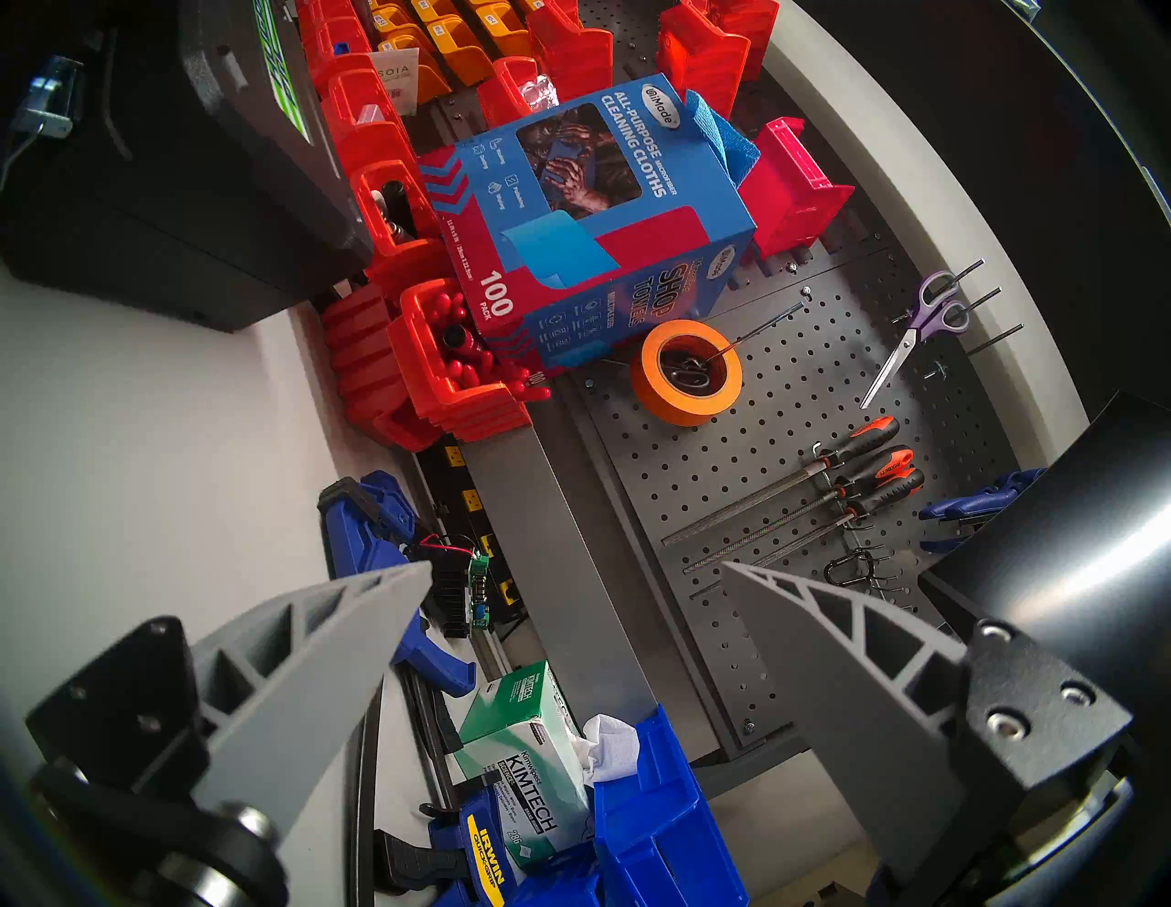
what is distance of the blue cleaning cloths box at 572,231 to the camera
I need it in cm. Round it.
34 cm
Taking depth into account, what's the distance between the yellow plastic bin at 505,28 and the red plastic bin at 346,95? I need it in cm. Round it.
29 cm
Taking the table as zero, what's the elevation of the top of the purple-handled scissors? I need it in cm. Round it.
65 cm
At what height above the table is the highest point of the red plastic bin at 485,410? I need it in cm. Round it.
14 cm
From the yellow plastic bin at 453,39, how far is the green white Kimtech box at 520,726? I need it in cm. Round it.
86 cm
